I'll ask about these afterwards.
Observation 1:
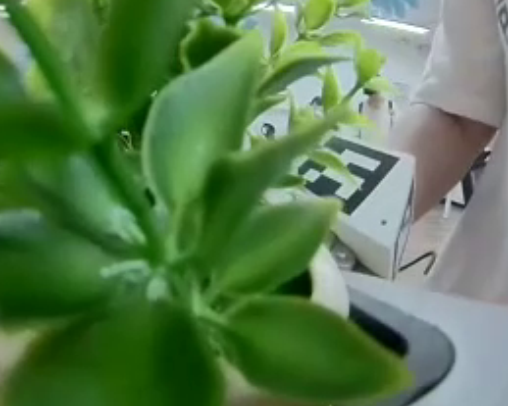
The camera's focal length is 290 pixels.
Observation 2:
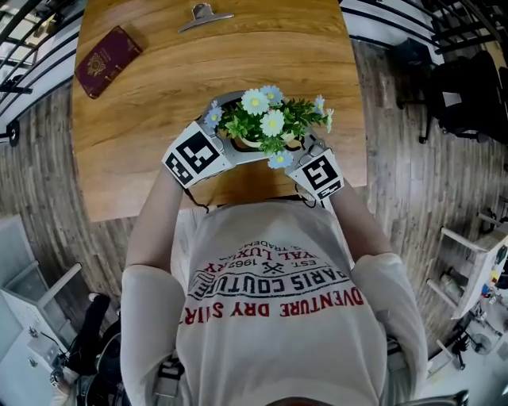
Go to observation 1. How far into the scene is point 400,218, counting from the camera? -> I'd say 14.0 cm.
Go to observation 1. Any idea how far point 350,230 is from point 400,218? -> ~2.3 cm
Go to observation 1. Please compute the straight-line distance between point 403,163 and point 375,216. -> Best guess: 4.1 cm.
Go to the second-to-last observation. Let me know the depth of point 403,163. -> Roughly 16.5 cm from the viewpoint.
